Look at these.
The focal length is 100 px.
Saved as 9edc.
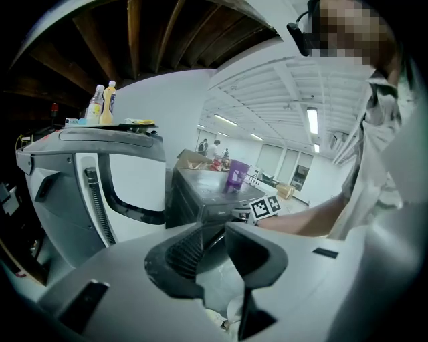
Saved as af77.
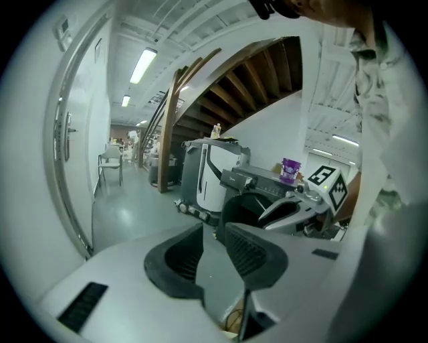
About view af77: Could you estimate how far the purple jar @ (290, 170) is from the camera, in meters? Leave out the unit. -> 0.73
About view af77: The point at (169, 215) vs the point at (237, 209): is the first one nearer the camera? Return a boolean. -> False
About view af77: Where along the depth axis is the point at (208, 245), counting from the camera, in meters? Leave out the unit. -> 1.01
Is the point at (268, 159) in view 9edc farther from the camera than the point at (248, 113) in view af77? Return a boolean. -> True
